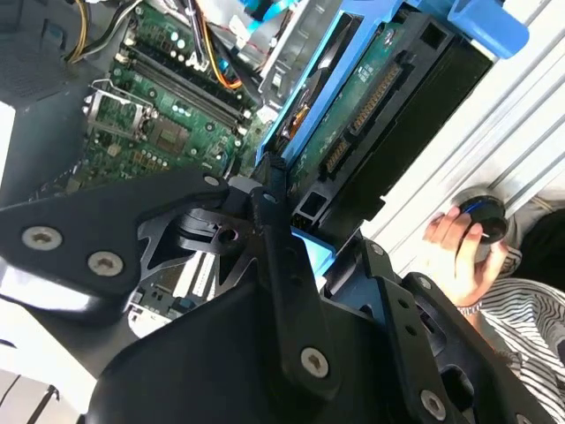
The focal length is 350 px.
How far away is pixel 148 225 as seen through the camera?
8.8 cm

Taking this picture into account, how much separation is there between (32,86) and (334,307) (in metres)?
0.352

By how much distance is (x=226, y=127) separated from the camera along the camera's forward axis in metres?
0.415

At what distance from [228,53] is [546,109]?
37.2cm

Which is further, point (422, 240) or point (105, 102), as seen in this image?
point (422, 240)

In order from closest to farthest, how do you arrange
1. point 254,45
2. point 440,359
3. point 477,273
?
point 440,359 → point 254,45 → point 477,273

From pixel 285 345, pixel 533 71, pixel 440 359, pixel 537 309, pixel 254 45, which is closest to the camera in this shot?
pixel 285 345

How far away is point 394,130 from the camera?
10.4cm

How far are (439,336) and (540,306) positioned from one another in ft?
2.599

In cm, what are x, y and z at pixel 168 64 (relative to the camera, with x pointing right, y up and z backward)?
(-12.1, 15.8, -37.5)

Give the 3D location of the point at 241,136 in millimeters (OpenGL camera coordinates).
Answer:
(-46, 86, -408)

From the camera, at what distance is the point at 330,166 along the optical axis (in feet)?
0.379

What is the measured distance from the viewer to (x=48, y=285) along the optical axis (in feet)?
0.197

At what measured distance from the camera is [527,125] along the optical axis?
419mm

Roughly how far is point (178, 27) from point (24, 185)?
0.230 m

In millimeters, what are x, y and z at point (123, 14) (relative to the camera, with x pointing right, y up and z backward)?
(-162, 201, -356)

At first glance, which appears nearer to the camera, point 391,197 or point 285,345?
point 285,345

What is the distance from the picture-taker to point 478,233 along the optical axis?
0.419m

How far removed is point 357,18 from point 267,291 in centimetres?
11.8

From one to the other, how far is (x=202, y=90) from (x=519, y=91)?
14.25 inches

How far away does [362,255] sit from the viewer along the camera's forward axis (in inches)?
4.74

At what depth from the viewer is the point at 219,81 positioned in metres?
0.375

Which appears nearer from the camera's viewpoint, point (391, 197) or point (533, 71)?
point (533, 71)
